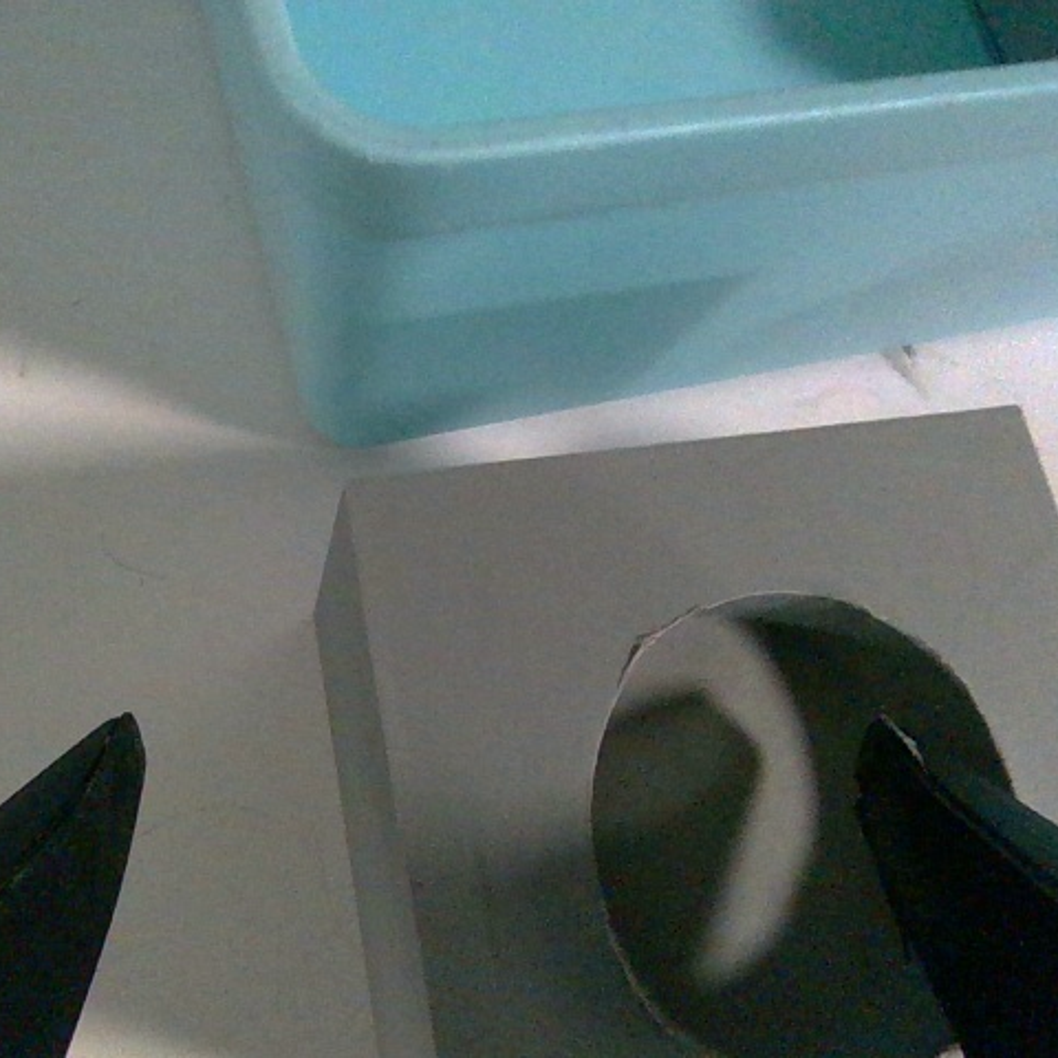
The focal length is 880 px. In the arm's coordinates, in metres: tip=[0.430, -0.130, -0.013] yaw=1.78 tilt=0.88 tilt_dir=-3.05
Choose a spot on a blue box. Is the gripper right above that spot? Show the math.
Blue box: pixel (578, 243)
Going straight down, the gripper lands at: (479, 727)
Offset right in the picture ≈ 0.010 m
Offset up in the picture ≈ 0.058 m
Picture right, in the arm's axes = (cos(yaw), sin(yaw)) = (cos(1.78), sin(1.78)) = (-0.208, 0.978)
Picture up, in the arm's axes = (-sin(yaw), cos(yaw)) = (-0.978, -0.208)
Move = offset right × picture right + offset up × picture up = 0.010 × (-0.208, 0.978) + 0.058 × (-0.978, -0.208) = (-0.059, -0.002) m
Goal = tip + move = (0.430, -0.130) + (-0.059, -0.002) = (0.371, -0.132) m
Length of the move = √((-0.059)² + (-0.002)²) = 0.059 m
Lined up (within 0.02 m)? 0.059 ≥ 0.02, so no
